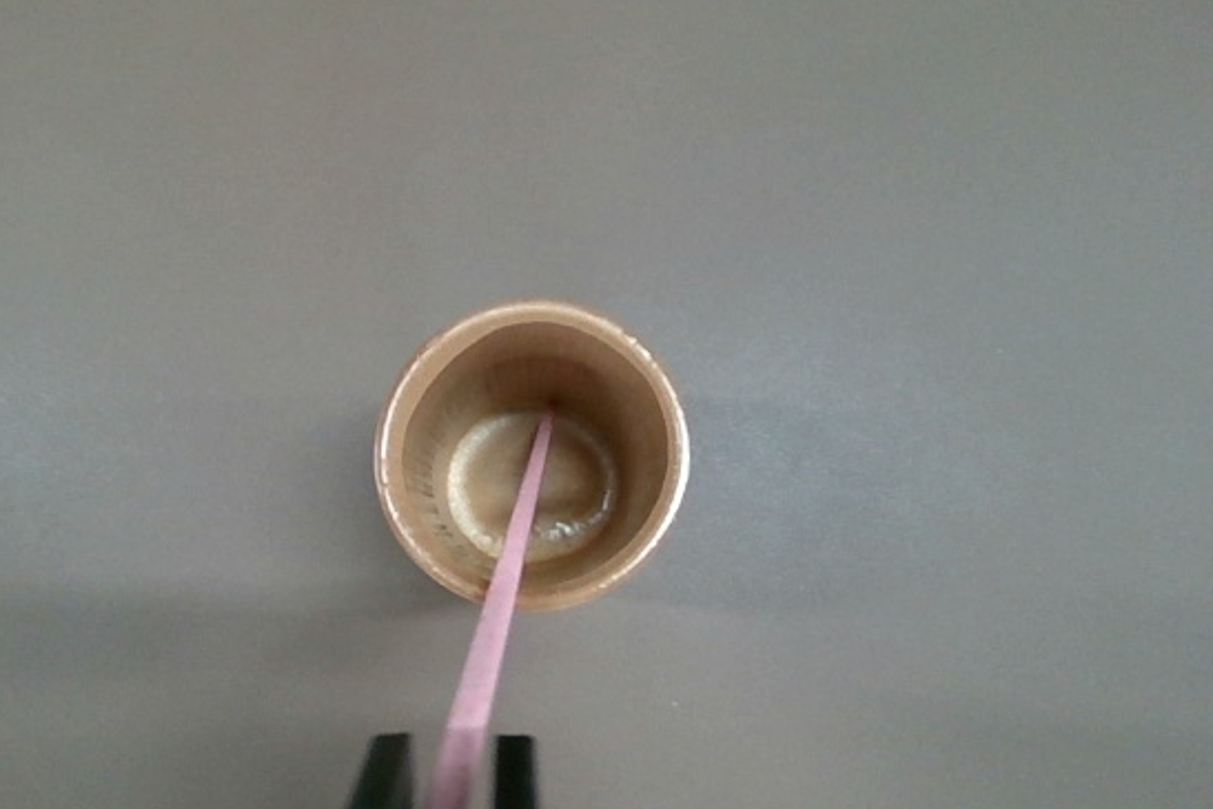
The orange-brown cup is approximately 79 mm in width.
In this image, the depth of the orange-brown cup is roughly 241 mm.
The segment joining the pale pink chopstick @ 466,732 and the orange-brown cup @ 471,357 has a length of 114 mm.
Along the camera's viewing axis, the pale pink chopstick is 159 mm out.
